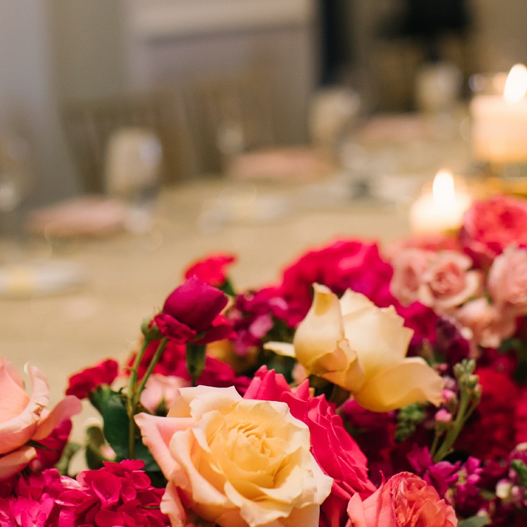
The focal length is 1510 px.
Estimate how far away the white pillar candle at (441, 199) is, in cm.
125.5
